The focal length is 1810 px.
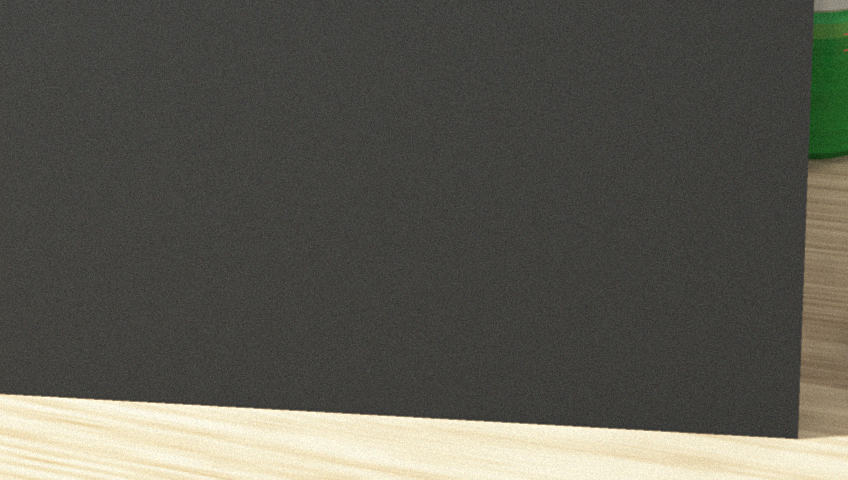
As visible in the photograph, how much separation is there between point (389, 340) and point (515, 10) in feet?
0.530

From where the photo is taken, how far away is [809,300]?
88.8cm

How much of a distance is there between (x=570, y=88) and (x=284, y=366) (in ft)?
0.611

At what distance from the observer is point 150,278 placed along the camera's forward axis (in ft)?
2.627

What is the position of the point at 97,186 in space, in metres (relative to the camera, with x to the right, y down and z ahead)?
(-0.142, -0.023, 0.787)

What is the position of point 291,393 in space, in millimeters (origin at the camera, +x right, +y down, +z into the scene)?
(-59, 69, 811)

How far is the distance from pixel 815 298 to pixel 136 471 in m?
0.343

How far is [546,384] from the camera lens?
783 millimetres

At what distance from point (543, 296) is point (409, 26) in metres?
0.129

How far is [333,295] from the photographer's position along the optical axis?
786 millimetres

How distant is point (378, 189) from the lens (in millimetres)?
760

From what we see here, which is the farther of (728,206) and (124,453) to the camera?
(124,453)

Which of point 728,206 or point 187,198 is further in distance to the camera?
point 187,198

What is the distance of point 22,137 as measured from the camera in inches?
30.88

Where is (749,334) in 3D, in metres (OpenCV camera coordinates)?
(0.135, 0.039, 0.754)

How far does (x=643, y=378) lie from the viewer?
77.2 centimetres

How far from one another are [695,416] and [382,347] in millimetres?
138

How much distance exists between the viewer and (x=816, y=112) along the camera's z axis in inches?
40.79

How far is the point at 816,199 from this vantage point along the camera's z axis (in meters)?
1.001

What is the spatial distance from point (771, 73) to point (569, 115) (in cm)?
8.2
